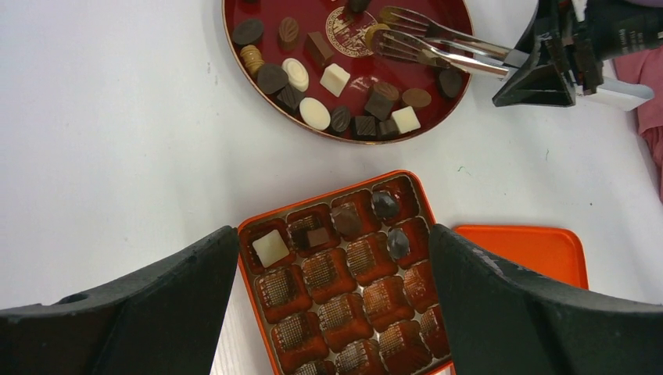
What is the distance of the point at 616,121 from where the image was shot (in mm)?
489

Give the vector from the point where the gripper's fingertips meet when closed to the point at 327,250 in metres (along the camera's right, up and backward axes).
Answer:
(-0.006, -0.042, -0.180)

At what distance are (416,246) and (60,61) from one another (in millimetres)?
396

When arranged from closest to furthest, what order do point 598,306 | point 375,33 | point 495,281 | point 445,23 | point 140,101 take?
point 598,306 < point 495,281 < point 140,101 < point 375,33 < point 445,23

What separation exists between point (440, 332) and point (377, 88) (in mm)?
269

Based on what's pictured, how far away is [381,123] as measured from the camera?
1.229 ft

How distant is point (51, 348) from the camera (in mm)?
52

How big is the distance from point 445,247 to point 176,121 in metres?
0.31

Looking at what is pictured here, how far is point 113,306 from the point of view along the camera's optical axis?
0.216ft

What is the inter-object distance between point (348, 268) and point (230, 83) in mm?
231

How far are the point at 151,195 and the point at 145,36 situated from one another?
0.559ft

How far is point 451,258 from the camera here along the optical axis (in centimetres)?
11.9

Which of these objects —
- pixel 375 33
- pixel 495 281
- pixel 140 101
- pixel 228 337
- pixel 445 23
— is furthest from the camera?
pixel 445 23

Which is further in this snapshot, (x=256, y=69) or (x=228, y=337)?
(x=256, y=69)

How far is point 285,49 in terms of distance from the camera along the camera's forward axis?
0.38 meters

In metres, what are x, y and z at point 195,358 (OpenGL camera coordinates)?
(-0.043, -0.052, -0.102)

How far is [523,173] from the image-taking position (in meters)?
0.43

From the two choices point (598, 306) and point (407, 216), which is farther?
point (407, 216)

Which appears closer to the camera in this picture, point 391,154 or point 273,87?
point 273,87

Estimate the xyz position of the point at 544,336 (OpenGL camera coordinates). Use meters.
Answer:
(0.041, -0.029, -0.066)

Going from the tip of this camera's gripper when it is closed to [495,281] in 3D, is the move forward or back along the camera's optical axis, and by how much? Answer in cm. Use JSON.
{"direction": "back", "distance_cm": 6.3}

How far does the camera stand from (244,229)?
1.003ft

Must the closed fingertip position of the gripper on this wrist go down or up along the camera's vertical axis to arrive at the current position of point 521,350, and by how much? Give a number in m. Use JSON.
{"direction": "down", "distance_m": 0.017}

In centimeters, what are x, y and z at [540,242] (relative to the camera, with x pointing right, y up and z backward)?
(25.1, -6.7, -41.3)

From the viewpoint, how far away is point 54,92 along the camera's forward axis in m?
0.32

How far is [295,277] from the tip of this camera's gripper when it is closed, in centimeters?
19.0

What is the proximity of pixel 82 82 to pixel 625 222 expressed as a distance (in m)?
0.67
